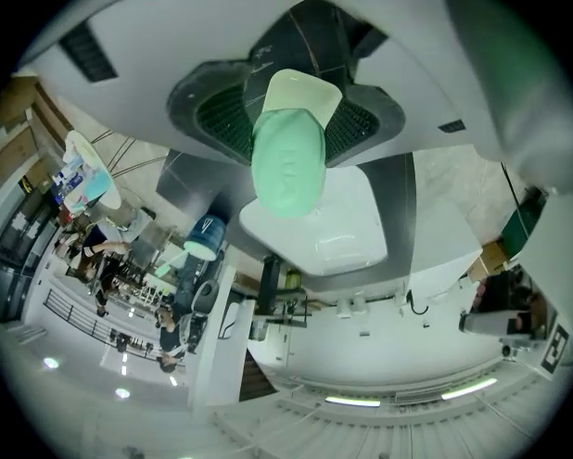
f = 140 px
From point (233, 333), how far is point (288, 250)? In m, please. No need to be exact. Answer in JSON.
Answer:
{"value_m": 3.2}
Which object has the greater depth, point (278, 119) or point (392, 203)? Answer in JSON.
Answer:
{"value": "point (392, 203)"}
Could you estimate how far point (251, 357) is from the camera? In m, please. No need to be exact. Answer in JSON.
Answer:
{"value_m": 3.3}
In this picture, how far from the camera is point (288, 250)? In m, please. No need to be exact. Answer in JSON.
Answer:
{"value_m": 0.4}
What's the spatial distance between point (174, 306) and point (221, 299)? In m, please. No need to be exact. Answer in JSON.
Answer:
{"value_m": 1.0}
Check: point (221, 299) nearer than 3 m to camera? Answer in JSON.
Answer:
{"value": true}
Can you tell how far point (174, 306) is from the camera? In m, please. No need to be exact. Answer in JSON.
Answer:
{"value_m": 1.2}
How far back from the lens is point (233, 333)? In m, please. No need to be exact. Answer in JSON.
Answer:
{"value_m": 2.5}
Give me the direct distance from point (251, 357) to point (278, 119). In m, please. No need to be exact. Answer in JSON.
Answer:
{"value_m": 5.2}
